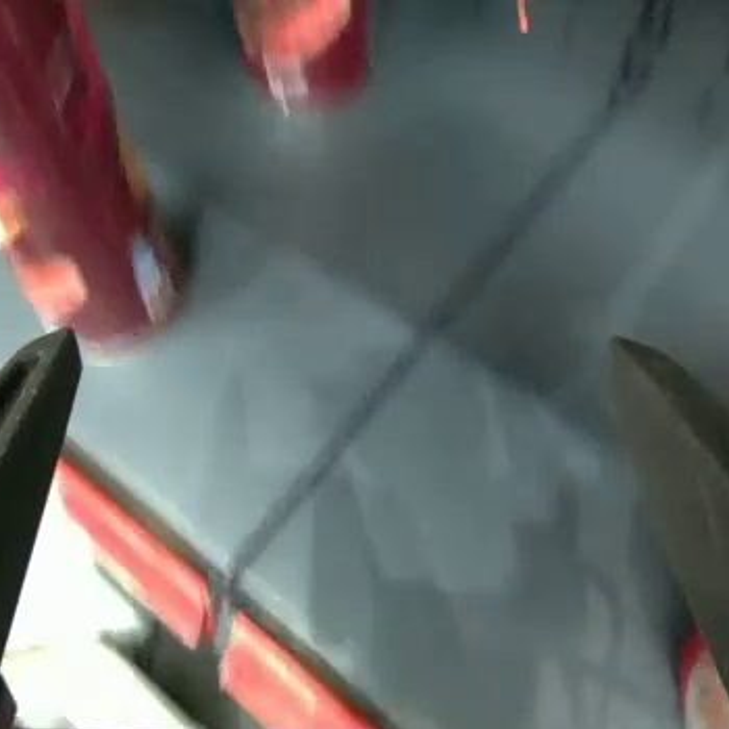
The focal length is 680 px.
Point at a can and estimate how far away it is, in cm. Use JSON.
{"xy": [303, 34], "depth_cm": 31.5}
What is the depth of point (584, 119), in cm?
34.3
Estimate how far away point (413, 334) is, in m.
0.294
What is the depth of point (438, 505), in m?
0.261
